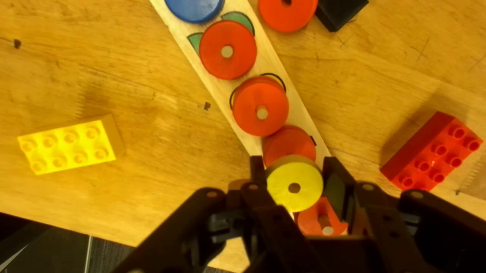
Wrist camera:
> The yellow brick near 70,146: how wide? Tell me briefly.
Best guess: 31 millimeters.
> Along the viewing direction, how far away is the wooden platform? Tell me briefly.
196 millimeters.
